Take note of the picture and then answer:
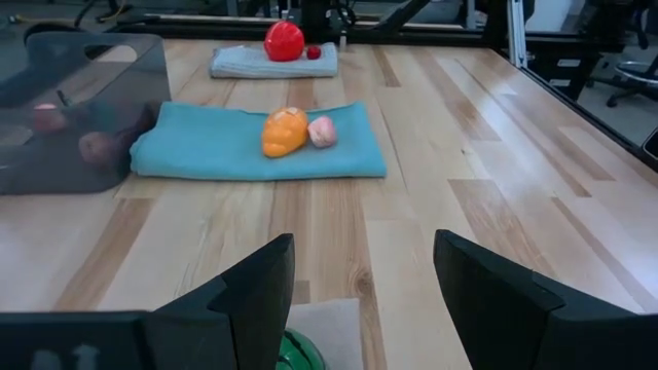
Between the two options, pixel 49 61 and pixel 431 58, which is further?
pixel 431 58

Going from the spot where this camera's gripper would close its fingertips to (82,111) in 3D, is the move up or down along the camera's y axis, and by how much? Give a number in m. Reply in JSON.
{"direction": "up", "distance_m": 0.077}

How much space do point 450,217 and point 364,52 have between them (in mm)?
432

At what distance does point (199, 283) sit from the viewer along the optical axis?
0.739 ft

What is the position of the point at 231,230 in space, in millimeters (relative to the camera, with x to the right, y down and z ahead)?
(-79, 33, 263)

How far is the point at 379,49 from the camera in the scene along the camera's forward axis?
2.088ft

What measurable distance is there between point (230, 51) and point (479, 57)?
17.91 inches

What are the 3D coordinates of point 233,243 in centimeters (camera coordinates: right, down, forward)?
(-7.5, 4.2, 25.4)

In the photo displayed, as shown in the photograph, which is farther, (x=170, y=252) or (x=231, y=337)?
(x=170, y=252)

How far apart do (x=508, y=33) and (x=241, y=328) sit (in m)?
0.760

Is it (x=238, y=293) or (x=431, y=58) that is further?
(x=431, y=58)

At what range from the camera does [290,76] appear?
1.656 ft

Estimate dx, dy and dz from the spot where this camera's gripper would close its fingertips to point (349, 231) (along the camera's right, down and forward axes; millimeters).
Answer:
(3, 16, 159)

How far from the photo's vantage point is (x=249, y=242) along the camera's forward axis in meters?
0.255

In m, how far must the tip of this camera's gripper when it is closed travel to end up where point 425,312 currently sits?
0.134

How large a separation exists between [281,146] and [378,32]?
0.459 m

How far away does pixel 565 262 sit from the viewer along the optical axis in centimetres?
25.4

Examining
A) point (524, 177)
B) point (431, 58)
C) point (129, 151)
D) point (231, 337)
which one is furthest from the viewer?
point (431, 58)

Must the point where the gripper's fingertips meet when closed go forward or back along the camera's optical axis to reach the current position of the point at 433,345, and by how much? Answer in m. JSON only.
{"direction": "forward", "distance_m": 0.091}

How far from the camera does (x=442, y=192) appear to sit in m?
0.312

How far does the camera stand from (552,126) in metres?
0.422

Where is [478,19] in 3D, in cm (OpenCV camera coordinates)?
(32.6, -37.7, 73.5)

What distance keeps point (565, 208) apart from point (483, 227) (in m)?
0.092

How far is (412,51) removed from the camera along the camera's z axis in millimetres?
634

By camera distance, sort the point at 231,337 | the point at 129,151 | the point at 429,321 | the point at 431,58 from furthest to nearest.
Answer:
the point at 431,58 → the point at 129,151 → the point at 429,321 → the point at 231,337

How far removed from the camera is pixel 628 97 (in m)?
2.925

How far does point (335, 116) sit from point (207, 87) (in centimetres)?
21.0
